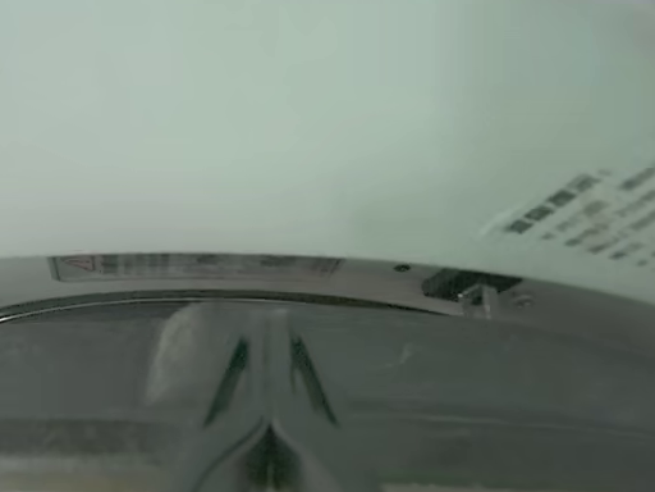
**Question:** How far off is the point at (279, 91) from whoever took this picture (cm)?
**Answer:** roughly 10 centimeters

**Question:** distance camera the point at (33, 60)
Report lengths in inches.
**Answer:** roughly 4 inches

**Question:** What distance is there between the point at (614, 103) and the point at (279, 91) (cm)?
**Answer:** roughly 6 centimeters

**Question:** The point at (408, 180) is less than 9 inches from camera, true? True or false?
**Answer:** true

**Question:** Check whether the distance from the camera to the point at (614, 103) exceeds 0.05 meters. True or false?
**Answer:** true

